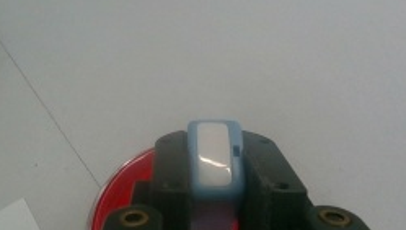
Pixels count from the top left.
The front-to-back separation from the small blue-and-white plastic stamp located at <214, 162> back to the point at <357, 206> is 0.060 meters.
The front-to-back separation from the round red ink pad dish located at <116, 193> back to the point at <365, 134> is 0.041 meters.
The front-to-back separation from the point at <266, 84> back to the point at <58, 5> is 0.045 meters.
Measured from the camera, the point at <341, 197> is 0.152 meters away.
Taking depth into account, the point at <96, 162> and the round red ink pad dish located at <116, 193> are 0.032 meters apart.
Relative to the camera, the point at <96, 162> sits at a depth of 0.161 meters.
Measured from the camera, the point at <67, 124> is 0.174 meters away.
